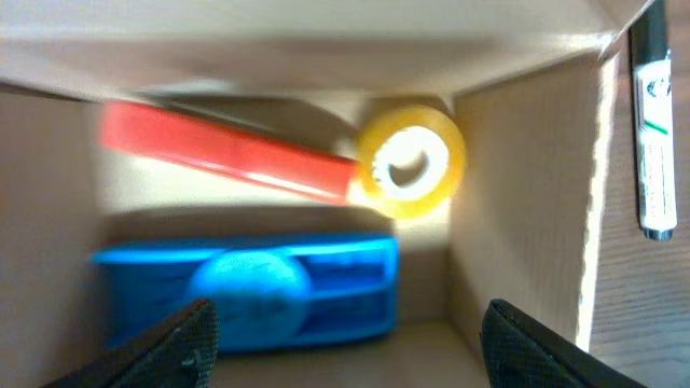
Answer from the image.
**Question:** Which way, right or left, would the tape roll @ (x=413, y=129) travel in the picture if someone kicked it straight away from the blue magnetic whiteboard duster?
**Answer:** right

**Question:** A mislabeled point sits on the tape roll although it was supposed to mark the blue magnetic whiteboard duster. Is the mistake an offset to the left or right?
**Answer:** right

